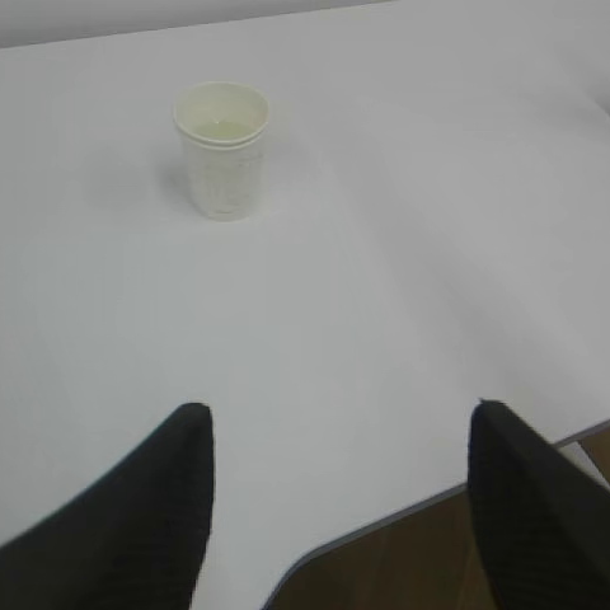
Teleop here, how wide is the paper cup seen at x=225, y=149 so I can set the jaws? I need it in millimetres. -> Roughly 58 millimetres
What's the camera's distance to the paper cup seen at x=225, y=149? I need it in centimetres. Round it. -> Roughly 44 centimetres
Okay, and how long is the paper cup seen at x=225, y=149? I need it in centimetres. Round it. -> Roughly 10 centimetres
